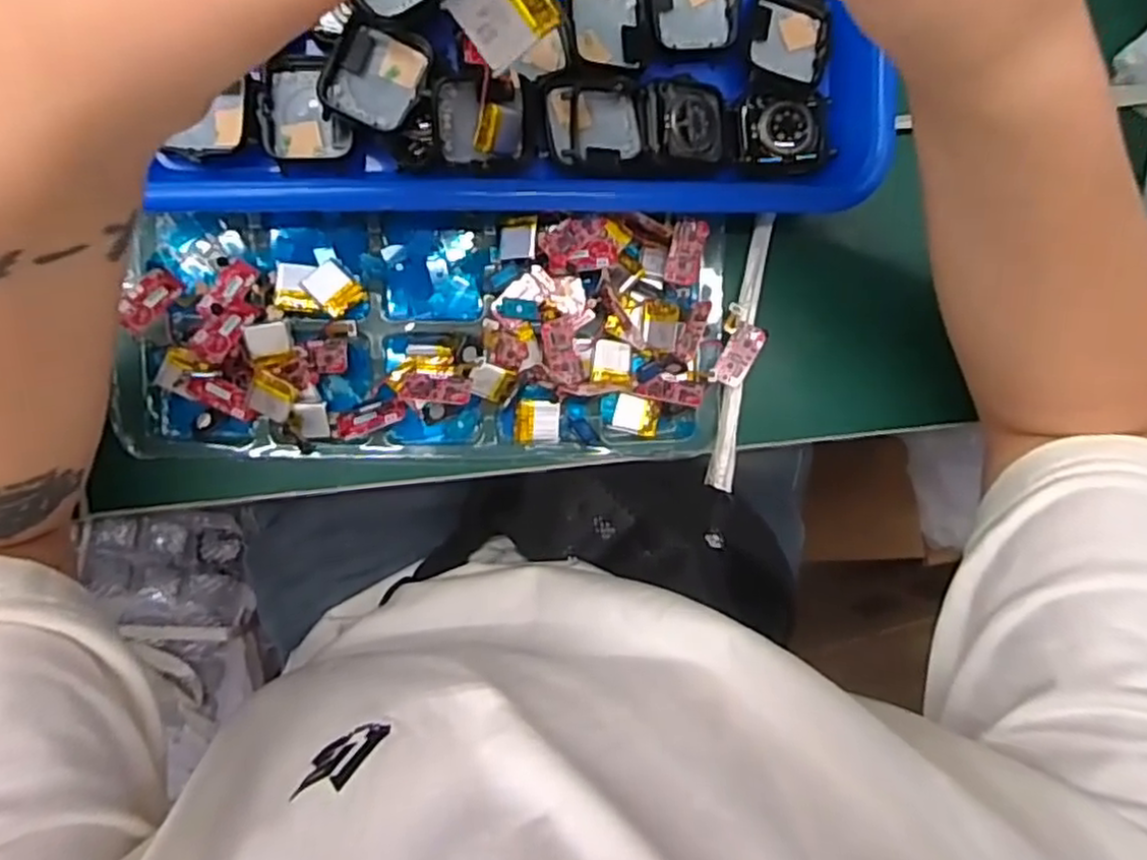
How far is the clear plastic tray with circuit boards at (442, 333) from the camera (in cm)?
31.6
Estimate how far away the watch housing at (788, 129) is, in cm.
31.7
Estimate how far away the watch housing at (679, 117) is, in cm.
30.3
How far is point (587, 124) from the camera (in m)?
0.29
